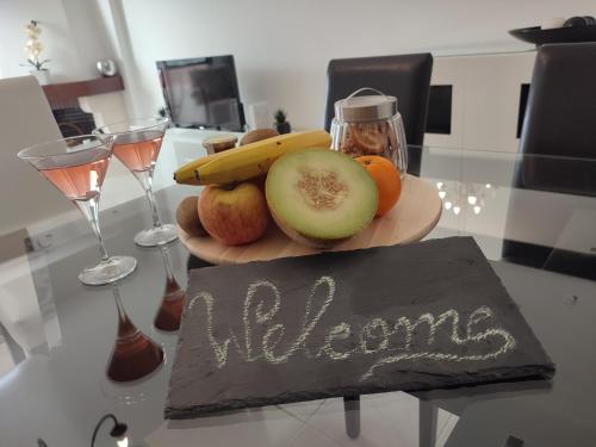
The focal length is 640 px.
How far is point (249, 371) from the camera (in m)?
0.565
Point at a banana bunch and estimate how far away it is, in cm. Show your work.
Location: (248, 159)
Opposite edges: (175, 180), (329, 135)
Apparent span = √((329 − 175)² + (180 − 135)²) = 160 px
True span ≈ 18.7 cm
Depth = focal length × true span ÷ apparent span = 640 × 18.7 ÷ 160 = 74.8 cm
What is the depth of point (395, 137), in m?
0.878
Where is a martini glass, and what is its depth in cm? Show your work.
Location: (82, 191)
Opposite edges: (63, 138), (115, 280)
Apparent span = √((115 − 63)² + (280 − 138)²) = 151 px
True span ≈ 17.9 cm
Depth = focal length × true span ÷ apparent span = 640 × 17.9 ÷ 151 = 75.9 cm
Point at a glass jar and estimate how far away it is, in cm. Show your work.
Location: (370, 128)
Opposite edges: (335, 103), (407, 155)
Apparent span = √((407 − 335)² + (155 − 103)²) = 89 px
True span ≈ 12.0 cm
Depth = focal length × true span ÷ apparent span = 640 × 12.0 ÷ 89 = 86.3 cm
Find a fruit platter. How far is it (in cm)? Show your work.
Location: (298, 202)
Opposite edges: (181, 202), (439, 199)
Apparent span = √((439 − 181)² + (202 − 199)²) = 258 px
True span ≈ 29.4 cm
Depth = focal length × true span ÷ apparent span = 640 × 29.4 ÷ 258 = 72.9 cm
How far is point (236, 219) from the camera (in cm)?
71.7
